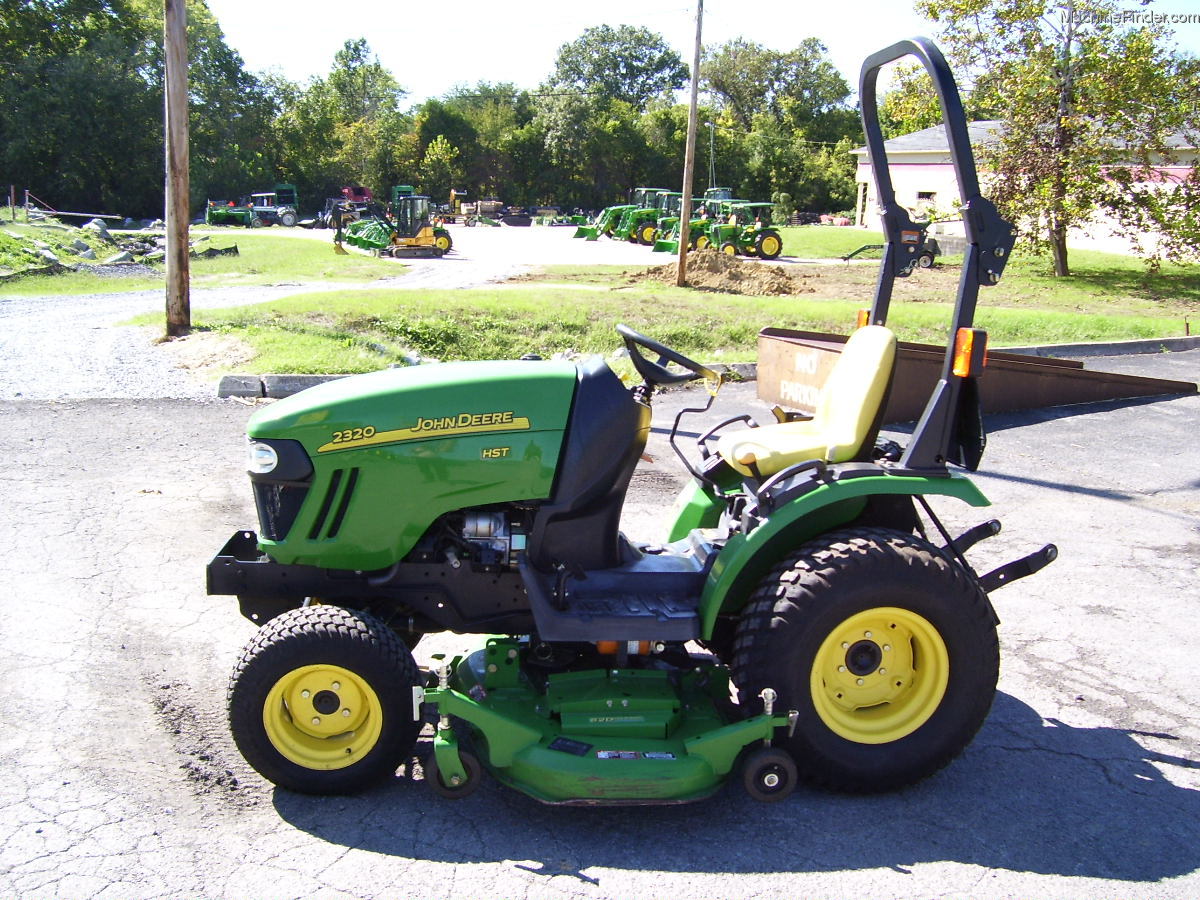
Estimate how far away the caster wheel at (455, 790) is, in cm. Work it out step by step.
Edges: (423, 772), (483, 772)
Actual size ≈ 17.3 cm
Size in pixels = 483 − 423 = 60 px
Focal length ≈ 1180 px
Distance = focal length × actual size ÷ size in pixels = 1180 × 17.3 ÷ 60 = 340.2 cm
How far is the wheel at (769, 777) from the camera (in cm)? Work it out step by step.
Edges: (740, 774), (798, 774)
Actual size ≈ 17.1 cm
Size in pixels = 798 − 740 = 58 px
Distance = focal length × actual size ÷ size in pixels = 1180 × 17.1 ÷ 58 = 347.9 cm
